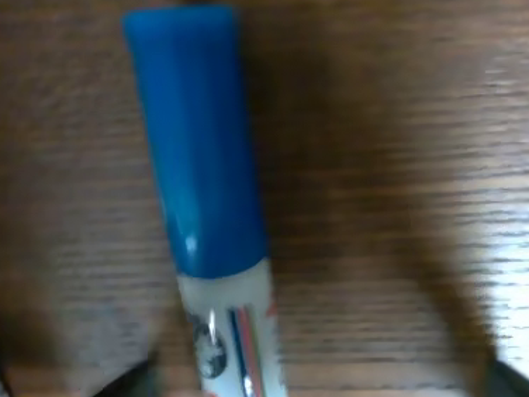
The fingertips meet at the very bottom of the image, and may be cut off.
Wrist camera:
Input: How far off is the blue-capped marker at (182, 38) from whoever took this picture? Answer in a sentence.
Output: It's roughly 5.8cm from the lens.
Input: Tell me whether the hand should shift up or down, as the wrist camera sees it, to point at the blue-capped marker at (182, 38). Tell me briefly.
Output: Looks like up.
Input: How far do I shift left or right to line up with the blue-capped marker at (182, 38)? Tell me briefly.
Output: Roughly 1.8cm left for the blue-capped marker at (182, 38).
